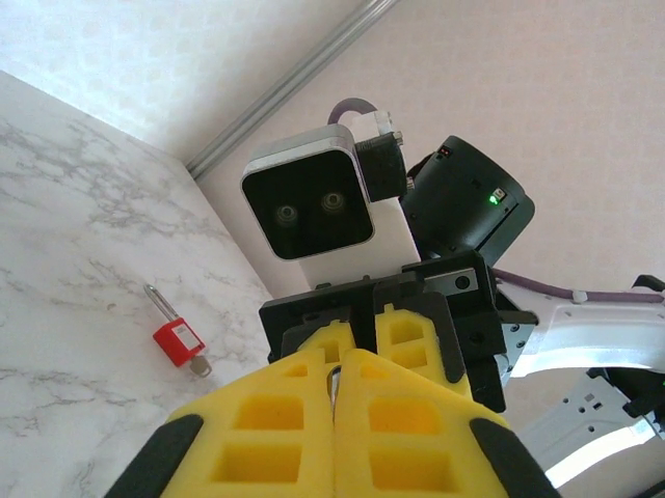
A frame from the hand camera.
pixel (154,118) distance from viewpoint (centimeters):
77.4
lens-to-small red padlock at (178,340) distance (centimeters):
43.5
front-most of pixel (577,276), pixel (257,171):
pixel (257,171)
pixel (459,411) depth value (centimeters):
6.6
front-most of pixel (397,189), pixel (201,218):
pixel (397,189)
